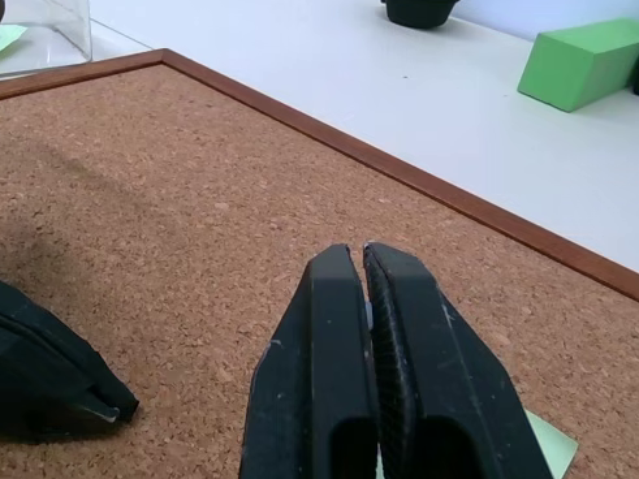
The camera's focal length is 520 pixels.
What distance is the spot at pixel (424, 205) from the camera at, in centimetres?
approx. 24.0cm
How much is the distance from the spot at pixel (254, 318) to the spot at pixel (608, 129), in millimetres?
approx. 323mm
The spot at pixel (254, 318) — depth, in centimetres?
approx. 16.8cm
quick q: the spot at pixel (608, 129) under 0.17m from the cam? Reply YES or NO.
NO
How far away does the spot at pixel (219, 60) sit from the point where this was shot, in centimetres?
approx. 36.0cm
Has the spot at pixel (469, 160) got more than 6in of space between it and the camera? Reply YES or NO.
YES
